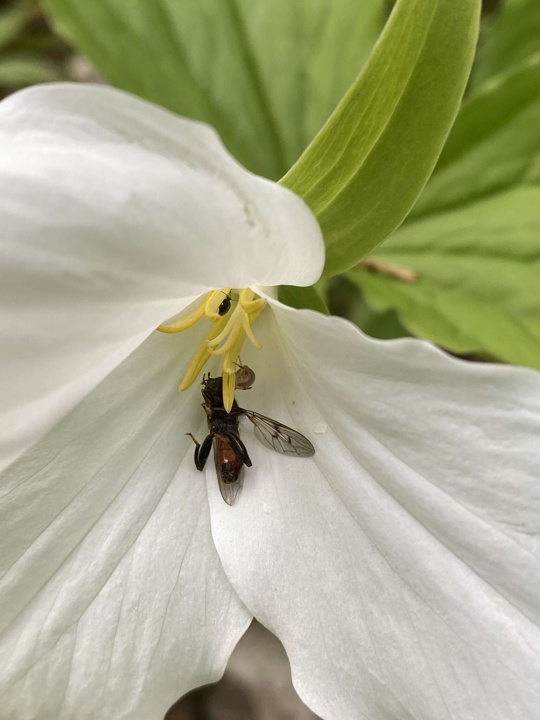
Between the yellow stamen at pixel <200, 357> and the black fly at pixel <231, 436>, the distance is 1 centimetre.
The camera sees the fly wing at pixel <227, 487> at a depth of 10 centimetres.
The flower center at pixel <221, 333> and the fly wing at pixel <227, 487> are 2 centimetres apart.
